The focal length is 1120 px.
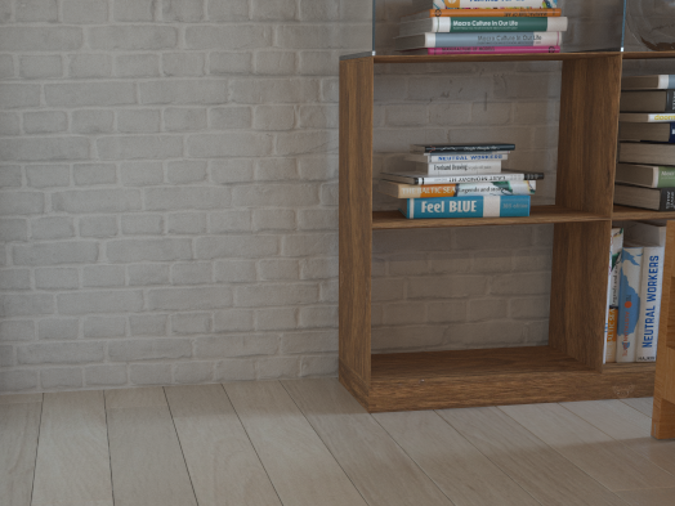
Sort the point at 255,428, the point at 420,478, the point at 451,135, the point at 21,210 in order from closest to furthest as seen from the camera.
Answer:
1. the point at 420,478
2. the point at 255,428
3. the point at 21,210
4. the point at 451,135

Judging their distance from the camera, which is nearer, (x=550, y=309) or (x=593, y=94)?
(x=593, y=94)

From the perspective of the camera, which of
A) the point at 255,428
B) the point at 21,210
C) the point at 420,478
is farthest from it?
the point at 21,210

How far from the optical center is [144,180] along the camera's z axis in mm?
3218

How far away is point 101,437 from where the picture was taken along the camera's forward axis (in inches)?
110

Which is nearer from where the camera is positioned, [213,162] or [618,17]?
[618,17]

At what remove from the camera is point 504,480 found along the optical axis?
248cm

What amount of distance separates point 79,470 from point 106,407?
547mm

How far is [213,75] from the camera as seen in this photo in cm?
322

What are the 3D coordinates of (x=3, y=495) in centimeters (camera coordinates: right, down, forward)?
(-73, 53, 236)

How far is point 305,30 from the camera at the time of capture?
10.7 feet

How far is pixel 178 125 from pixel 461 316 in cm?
103

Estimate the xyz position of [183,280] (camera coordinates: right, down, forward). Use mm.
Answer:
(-451, 79, 3279)

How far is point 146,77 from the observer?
10.4ft

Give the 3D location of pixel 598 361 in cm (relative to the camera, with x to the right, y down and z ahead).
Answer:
(72, 30, 316)

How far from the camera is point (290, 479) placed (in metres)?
2.48

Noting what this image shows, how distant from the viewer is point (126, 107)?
318 centimetres

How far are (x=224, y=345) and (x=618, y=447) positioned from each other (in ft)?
3.91

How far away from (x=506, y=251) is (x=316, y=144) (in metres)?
0.68

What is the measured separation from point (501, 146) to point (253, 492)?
1252mm

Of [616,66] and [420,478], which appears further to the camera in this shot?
[616,66]

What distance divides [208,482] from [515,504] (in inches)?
26.4

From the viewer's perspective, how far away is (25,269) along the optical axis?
3173mm
